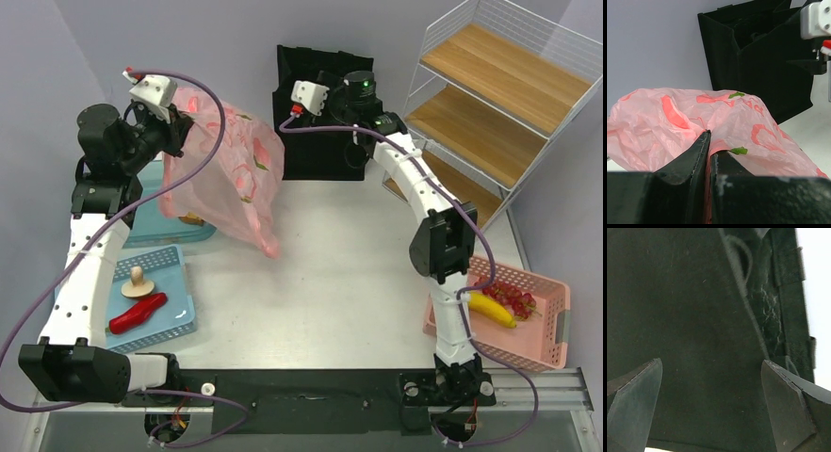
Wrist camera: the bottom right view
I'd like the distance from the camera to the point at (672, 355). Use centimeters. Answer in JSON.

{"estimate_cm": 18.1}

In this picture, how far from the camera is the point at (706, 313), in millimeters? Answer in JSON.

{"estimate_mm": 146}

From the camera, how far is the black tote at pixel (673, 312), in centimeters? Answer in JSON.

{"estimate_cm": 15.7}

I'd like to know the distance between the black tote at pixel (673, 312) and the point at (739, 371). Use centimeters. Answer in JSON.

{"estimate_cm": 7.1}

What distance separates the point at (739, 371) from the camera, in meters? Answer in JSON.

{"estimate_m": 0.165}

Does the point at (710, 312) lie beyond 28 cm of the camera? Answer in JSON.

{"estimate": false}

